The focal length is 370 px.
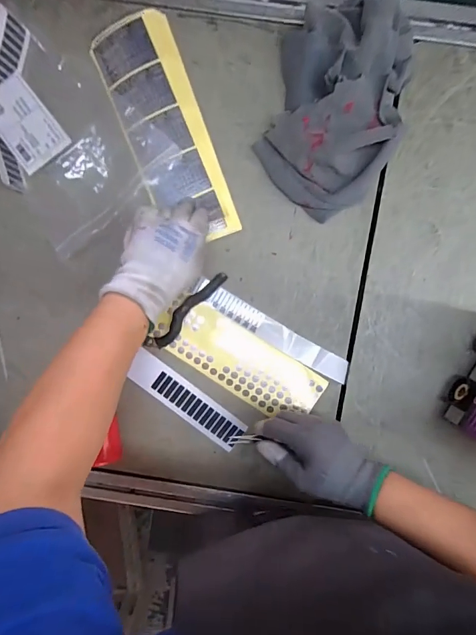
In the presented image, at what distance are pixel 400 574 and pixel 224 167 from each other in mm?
452

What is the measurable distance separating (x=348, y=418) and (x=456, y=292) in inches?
8.40

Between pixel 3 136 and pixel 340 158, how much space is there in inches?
15.64

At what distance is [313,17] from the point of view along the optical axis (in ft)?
1.425

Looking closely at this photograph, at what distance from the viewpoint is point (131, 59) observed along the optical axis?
1.598 feet

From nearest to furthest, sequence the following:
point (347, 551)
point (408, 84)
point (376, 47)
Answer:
point (347, 551)
point (376, 47)
point (408, 84)

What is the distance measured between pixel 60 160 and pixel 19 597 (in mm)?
433

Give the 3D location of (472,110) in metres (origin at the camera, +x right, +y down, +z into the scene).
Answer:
(0.290, -0.254, 0.470)

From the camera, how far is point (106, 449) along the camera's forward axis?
1.555ft

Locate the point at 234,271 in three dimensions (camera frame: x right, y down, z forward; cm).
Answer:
(-0.5, -5.9, 49.3)

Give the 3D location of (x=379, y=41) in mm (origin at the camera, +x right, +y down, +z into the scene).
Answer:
(156, -301, 424)

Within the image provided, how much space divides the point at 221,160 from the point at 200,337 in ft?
0.744

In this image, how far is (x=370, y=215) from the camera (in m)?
0.478

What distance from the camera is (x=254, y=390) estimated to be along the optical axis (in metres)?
0.489

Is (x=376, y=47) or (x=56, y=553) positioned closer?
(x=56, y=553)

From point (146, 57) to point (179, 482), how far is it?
0.552 m

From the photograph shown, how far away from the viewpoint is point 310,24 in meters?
0.434

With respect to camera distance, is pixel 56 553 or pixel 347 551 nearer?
pixel 56 553

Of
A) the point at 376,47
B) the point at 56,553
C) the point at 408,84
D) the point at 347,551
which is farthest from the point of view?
the point at 408,84

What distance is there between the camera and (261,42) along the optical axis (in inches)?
19.07

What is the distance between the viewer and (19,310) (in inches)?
19.78

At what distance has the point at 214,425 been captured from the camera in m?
0.497

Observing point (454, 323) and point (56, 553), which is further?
point (454, 323)
